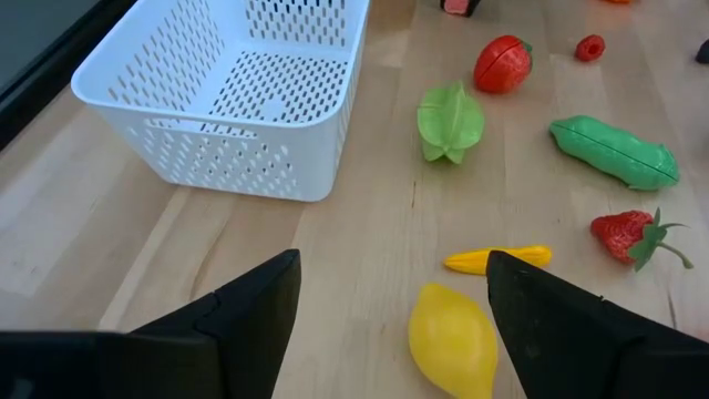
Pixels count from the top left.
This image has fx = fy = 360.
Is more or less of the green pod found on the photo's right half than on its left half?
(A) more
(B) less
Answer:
A
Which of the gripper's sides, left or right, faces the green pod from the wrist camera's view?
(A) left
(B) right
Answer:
B
